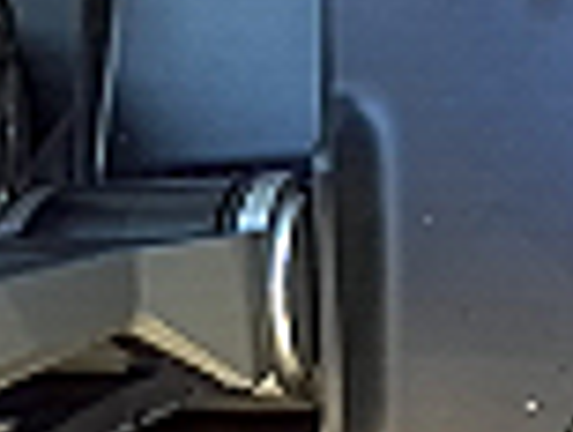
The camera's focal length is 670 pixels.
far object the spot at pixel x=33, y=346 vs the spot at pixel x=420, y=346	The spot at pixel x=420, y=346
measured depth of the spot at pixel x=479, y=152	38.5 centimeters
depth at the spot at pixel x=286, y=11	46.7 centimeters
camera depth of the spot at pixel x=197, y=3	49.9 centimeters
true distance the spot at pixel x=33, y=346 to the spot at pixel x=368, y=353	21.9 centimeters
